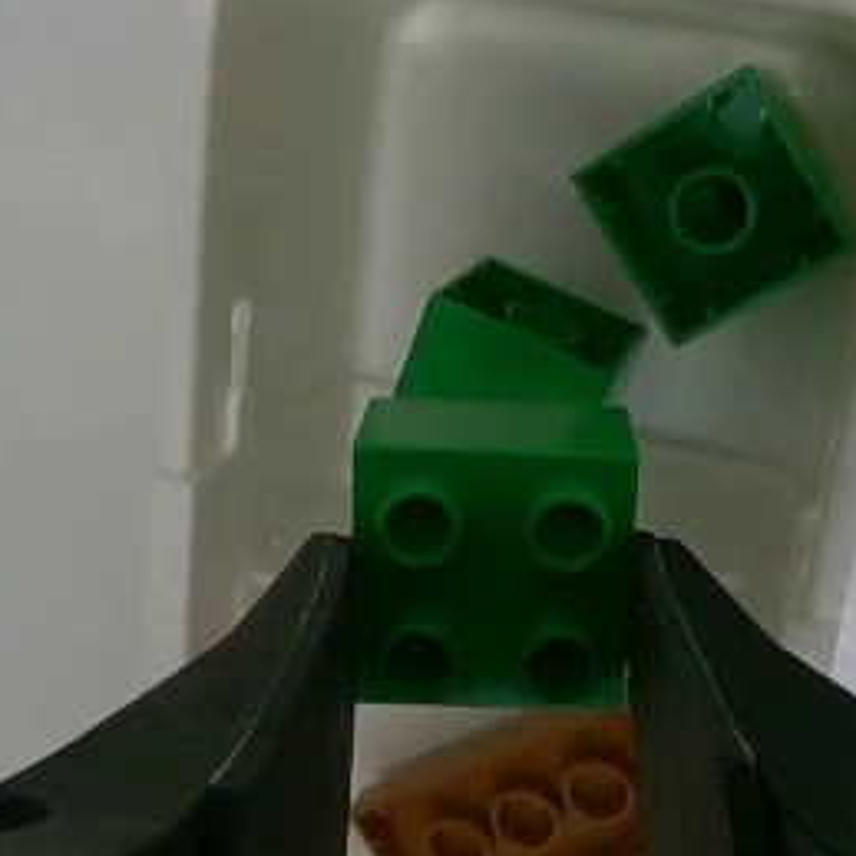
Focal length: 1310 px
[request] Which way, left or right, should the small green brick near (x=500, y=335) be dragged across the image to reach the green lego near (x=712, y=203)?
A) right
B) left
[reply] A
[request] Imagine someone sliding the green lego near (x=712, y=203) over to the orange-brown brick near (x=520, y=814). Right or left, in the image?
A) left
B) right
[reply] A
[request] Fingers open to 0.07 m. Is the green lego near (x=712, y=203) too wide for them?
A) Yes
B) No
[reply] B
[request] Determine whether the orange-brown brick near (x=520, y=814) is down or up from the small green brick near (x=500, y=335) in the image.
A) up
B) down
[reply] B
[request] Determine whether the green lego near (x=712, y=203) is down or up from the orange-brown brick near (x=520, y=814) in the image.
A) up
B) down
[reply] A
